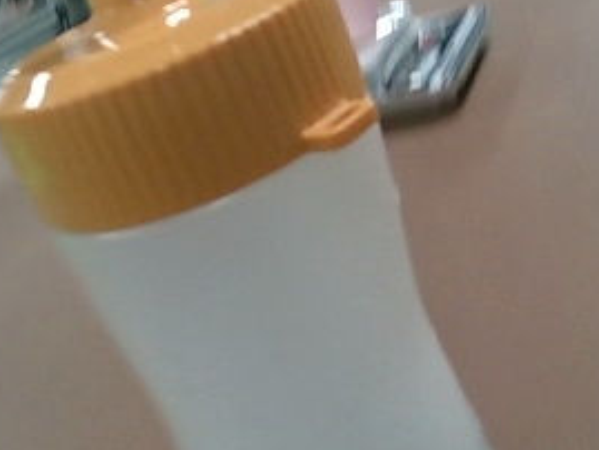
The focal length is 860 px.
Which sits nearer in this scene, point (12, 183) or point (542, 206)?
point (542, 206)

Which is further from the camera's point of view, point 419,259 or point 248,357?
point 419,259

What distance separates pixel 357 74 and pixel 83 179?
39 millimetres

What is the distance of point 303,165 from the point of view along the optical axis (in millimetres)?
109

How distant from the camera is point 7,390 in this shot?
0.392 m

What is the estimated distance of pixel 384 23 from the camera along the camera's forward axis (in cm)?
61.3

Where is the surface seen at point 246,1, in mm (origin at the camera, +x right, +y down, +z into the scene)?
(-6, -27, 106)

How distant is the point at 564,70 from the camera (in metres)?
0.504

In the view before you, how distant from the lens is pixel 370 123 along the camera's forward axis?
0.116 m

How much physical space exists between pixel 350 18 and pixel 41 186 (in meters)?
0.471

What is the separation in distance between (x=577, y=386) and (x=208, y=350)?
0.596ft

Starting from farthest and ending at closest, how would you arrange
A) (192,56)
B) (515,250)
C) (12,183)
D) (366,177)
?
(12,183)
(515,250)
(366,177)
(192,56)

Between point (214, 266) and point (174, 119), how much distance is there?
2.0cm

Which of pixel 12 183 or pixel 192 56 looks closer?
pixel 192 56

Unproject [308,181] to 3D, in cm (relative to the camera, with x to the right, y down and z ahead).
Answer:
(0.1, -0.5, 11.0)

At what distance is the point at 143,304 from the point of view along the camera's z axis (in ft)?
0.370

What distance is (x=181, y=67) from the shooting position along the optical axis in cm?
9.9

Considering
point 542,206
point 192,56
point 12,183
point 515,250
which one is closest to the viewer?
point 192,56

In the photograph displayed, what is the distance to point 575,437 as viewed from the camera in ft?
0.805

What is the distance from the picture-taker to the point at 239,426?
12.2 centimetres

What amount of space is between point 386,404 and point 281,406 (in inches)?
0.72

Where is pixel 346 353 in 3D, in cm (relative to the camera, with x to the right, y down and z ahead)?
(0.7, 1.8, 12.2)

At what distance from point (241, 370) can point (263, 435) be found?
1.2 cm
